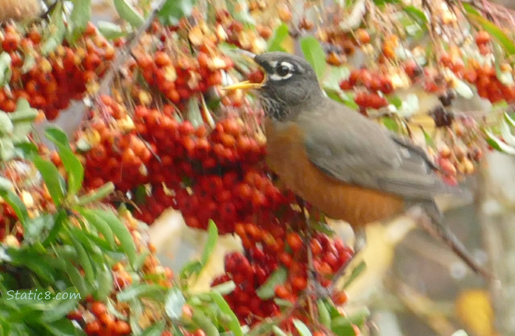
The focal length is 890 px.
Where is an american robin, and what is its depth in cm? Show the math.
Location: (342, 153)
Opposite edges: (247, 81), (488, 274)
Size in the image = sqrt((488 - 247)^2 + (274 - 81)^2) = 309 px
Real size ≈ 22.0 cm
Distance = focal length * real size / size in the image = 890 * 22.0 / 309 = 63.4 cm
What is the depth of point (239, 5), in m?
0.544
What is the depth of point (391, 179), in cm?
64.3
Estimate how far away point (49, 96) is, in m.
0.541
